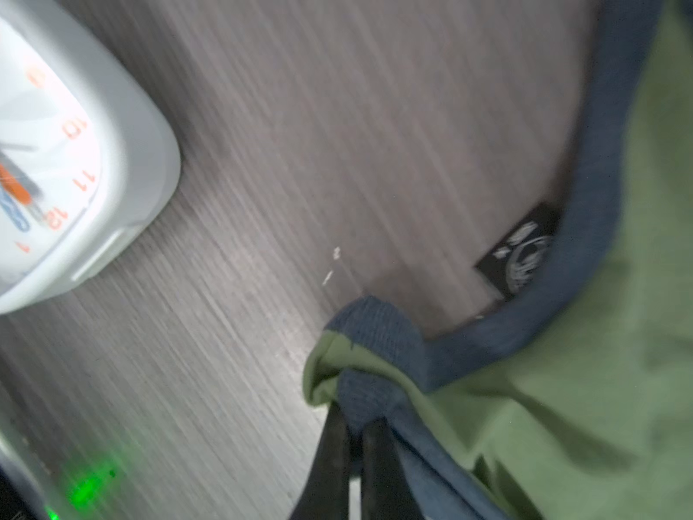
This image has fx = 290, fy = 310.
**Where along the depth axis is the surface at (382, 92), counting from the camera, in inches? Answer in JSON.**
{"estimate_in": 4.6}

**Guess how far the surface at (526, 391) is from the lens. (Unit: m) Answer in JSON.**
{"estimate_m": 0.121}

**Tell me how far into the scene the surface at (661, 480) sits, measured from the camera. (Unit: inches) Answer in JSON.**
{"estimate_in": 5.0}

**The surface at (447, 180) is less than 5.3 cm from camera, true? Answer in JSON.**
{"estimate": false}

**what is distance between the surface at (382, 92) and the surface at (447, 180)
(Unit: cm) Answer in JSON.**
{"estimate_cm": 4.3}

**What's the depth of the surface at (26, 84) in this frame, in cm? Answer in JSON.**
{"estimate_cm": 8.8}

